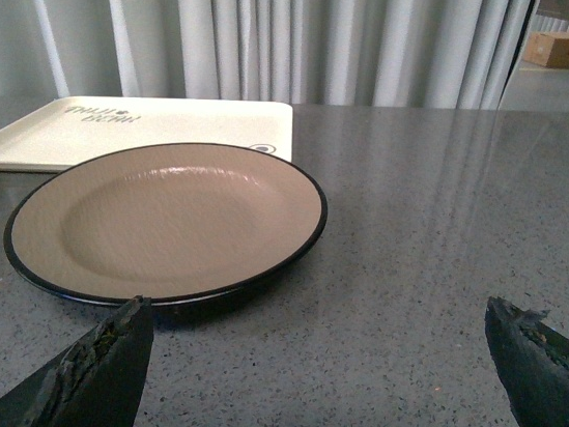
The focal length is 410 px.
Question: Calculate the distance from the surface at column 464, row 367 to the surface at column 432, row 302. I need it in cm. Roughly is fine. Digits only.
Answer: 6

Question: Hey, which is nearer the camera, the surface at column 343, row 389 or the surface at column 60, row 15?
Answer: surface at column 343, row 389

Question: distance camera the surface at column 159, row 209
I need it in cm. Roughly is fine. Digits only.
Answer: 34

